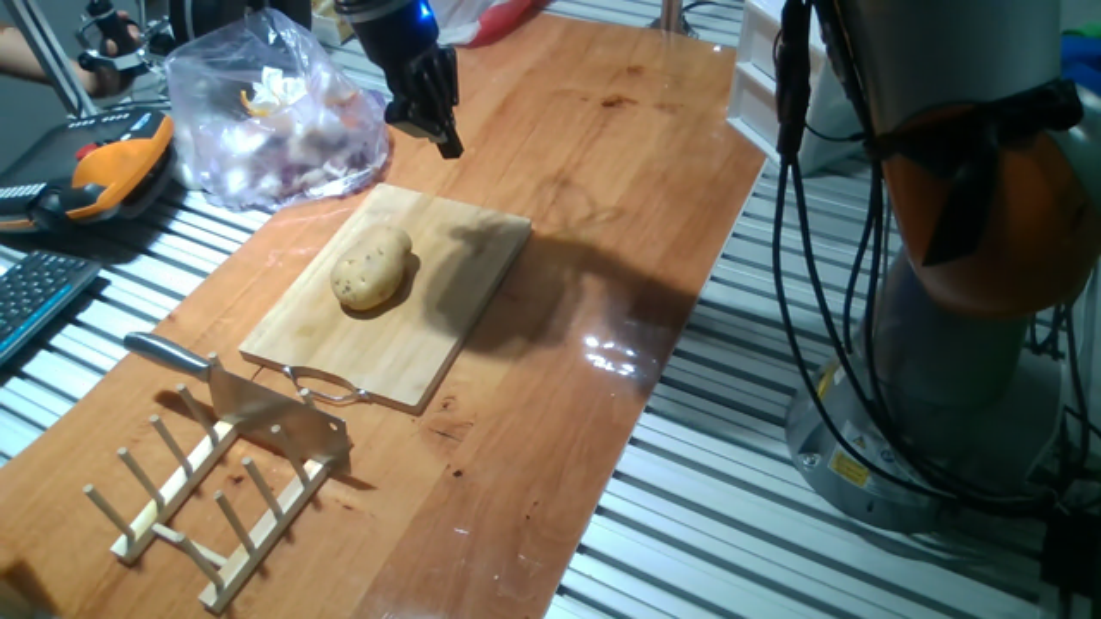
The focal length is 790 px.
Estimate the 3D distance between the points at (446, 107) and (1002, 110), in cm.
51.7
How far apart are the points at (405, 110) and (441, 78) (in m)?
0.069
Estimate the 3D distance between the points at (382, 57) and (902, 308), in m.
0.515
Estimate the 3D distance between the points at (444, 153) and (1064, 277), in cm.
56.7
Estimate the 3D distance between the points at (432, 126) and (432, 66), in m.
0.058
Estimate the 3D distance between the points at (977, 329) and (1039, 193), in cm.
9.7
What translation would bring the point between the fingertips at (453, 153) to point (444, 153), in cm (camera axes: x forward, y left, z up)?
-1.8, 0.7, -0.3
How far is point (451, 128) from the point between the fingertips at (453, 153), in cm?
3.0
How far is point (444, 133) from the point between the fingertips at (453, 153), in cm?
3.6
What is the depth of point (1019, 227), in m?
0.475
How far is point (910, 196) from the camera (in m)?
0.508
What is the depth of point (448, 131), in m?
0.817
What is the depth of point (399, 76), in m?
0.745
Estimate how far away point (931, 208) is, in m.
0.499
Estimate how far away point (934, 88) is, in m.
0.478
